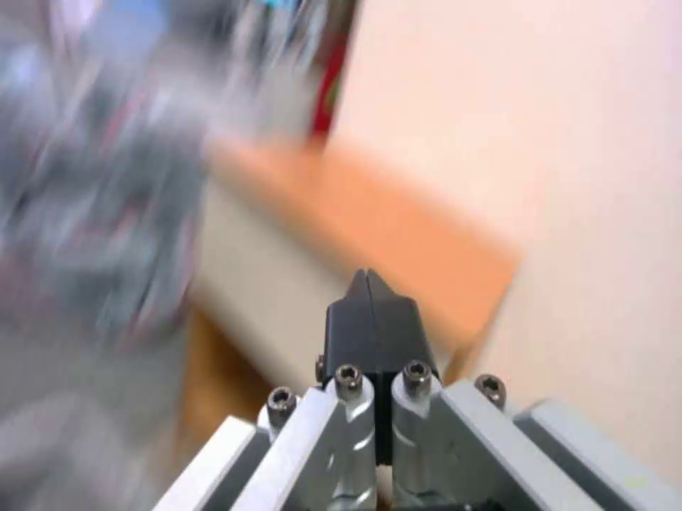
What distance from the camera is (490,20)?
56.2 centimetres

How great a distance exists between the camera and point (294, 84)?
3.611 ft

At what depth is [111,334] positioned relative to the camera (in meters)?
0.76

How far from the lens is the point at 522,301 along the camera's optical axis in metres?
0.61

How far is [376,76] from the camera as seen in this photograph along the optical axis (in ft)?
2.28

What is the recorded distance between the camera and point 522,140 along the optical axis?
1.862 feet

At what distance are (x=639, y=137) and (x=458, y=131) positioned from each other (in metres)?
0.26

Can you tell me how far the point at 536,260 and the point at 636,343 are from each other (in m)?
0.17

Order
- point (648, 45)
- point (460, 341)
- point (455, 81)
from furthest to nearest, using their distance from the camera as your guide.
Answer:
point (455, 81) → point (648, 45) → point (460, 341)

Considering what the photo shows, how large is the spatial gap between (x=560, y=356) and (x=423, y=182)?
13.10 inches

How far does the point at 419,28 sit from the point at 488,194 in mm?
260

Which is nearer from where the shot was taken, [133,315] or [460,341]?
[460,341]

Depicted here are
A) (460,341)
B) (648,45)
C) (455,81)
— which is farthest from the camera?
(455,81)

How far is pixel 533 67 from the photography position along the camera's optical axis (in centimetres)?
54.1

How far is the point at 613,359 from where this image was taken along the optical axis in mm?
549

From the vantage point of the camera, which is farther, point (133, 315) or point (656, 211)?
point (133, 315)

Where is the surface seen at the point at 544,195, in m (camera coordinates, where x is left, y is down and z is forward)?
(-0.334, -0.078, 0.564)

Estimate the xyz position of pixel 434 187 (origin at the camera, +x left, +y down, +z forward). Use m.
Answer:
(-0.179, -0.104, 0.665)

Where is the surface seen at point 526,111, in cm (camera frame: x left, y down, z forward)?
(-30.0, -18.0, 55.7)

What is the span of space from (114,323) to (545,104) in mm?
896

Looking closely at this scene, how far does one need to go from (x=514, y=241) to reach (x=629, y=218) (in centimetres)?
15.8

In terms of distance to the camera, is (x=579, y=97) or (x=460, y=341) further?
(x=579, y=97)

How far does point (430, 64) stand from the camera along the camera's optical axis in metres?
0.63
